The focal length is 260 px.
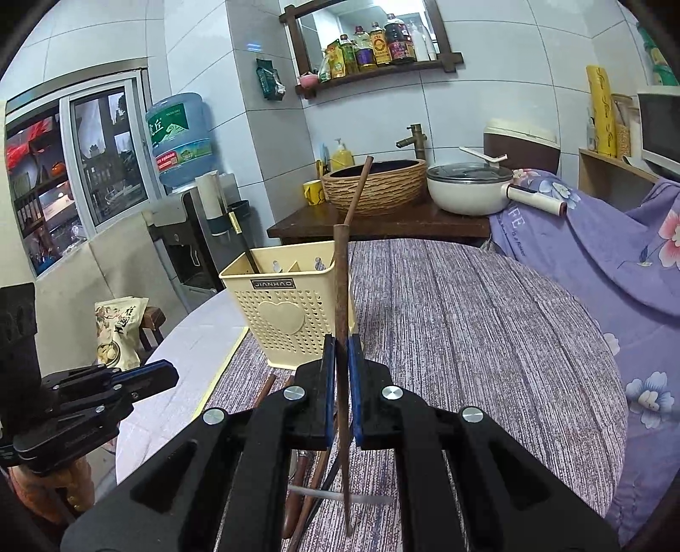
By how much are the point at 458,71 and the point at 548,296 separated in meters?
0.968

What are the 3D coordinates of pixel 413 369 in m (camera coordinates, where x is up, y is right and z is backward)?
(-0.117, 0.091, -0.298)

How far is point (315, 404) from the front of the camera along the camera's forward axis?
76mm

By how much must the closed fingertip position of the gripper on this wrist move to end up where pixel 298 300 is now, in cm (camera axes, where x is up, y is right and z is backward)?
(0.9, -4.4, -13.6)

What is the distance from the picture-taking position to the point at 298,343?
0.308m

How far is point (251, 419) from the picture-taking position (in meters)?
0.065

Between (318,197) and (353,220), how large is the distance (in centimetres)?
38.3

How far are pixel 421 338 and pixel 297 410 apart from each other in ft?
0.980

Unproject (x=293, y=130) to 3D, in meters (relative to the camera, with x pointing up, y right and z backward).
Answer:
(0.666, -0.216, -1.070)

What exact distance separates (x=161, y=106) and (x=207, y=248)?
0.625 meters

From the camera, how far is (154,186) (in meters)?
0.973

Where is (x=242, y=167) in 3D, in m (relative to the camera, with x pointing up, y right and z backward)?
(0.439, -0.399, -0.961)

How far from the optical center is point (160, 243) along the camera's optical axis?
1008 millimetres

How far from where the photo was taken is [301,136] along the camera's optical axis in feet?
3.699

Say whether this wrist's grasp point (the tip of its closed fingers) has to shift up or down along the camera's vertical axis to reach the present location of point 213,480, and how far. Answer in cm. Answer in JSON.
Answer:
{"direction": "down", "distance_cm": 1.8}

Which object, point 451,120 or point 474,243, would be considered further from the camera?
point 451,120

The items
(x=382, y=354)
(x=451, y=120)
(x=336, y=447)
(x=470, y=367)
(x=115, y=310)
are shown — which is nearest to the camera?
(x=336, y=447)

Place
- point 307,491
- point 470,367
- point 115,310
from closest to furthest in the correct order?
point 307,491
point 470,367
point 115,310

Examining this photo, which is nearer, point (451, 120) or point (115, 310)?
point (115, 310)

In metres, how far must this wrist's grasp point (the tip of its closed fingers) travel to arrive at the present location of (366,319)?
0.279

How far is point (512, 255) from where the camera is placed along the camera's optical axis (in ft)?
1.928

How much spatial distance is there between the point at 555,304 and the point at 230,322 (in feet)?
1.891

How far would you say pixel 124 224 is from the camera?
842mm

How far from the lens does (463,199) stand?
643 millimetres

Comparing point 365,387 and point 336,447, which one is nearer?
point 365,387

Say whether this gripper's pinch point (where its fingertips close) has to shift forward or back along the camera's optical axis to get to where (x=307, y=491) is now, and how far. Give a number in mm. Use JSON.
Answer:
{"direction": "forward", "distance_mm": 50}

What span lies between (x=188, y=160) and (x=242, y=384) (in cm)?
89.8
